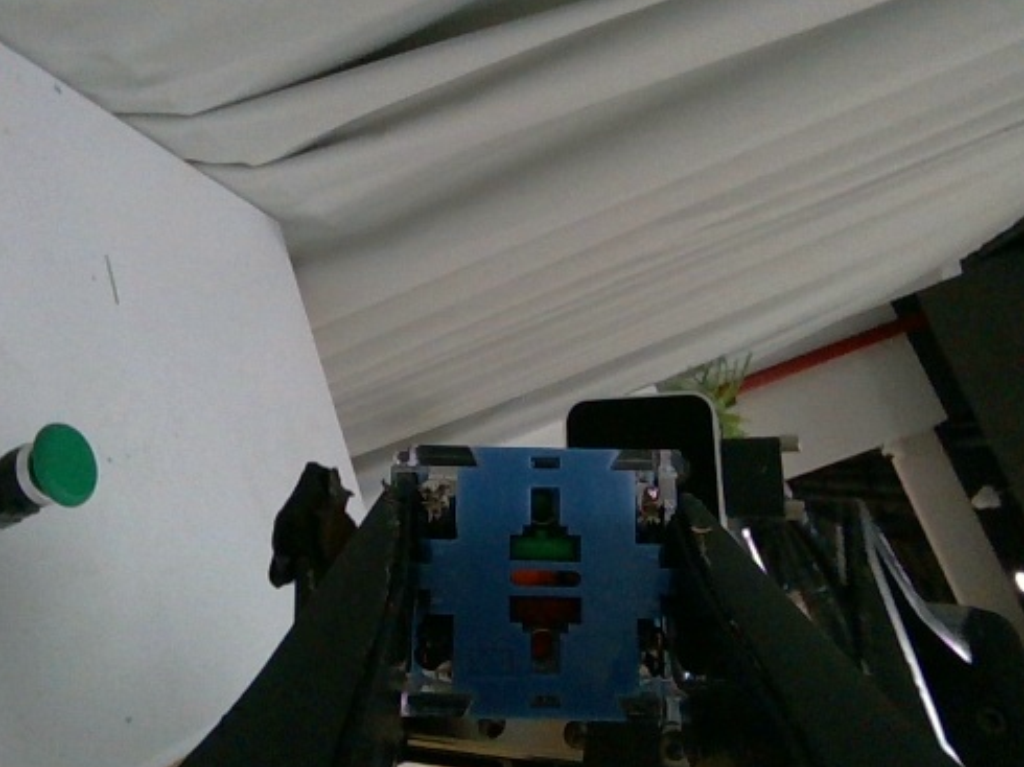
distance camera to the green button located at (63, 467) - 36.5 centimeters
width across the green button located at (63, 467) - 3.0 centimeters
